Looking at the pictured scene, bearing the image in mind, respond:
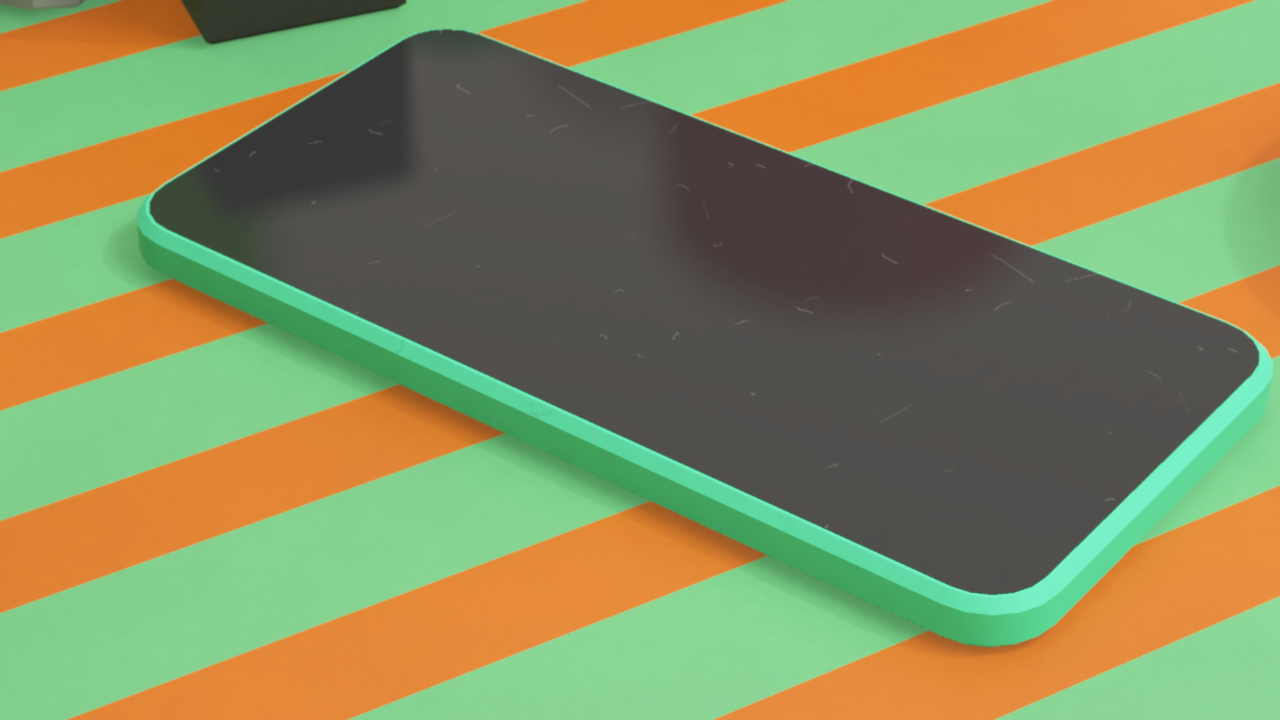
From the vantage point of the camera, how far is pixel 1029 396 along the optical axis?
416mm

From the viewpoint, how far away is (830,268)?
441 millimetres

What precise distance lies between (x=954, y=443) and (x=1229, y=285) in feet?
0.219

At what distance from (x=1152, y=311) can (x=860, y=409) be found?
4.8cm

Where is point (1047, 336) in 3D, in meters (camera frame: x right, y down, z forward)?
(0.056, -0.003, 0.427)

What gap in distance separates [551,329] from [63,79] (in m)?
0.115

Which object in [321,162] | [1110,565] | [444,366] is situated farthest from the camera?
[321,162]

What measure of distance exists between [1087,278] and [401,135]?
10.7 cm

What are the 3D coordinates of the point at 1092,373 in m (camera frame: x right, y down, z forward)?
(0.061, 0.002, 0.420)

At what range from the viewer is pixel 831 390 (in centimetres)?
41.7

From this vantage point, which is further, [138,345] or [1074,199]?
[1074,199]

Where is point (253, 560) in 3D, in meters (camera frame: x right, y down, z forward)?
(-0.050, 0.026, 0.401)

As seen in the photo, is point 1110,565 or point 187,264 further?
point 187,264

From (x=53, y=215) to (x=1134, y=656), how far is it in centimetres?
18.0

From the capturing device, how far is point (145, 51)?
50.8cm

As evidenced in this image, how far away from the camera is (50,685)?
1.250 ft

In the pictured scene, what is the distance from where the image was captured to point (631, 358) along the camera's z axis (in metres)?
0.423

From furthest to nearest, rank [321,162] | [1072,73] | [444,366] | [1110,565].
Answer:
[1072,73], [321,162], [444,366], [1110,565]

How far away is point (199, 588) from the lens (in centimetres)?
39.6

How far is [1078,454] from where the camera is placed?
0.405 metres

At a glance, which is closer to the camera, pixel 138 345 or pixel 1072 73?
pixel 138 345

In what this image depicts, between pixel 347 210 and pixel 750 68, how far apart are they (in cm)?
8.2

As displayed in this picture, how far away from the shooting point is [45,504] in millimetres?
410
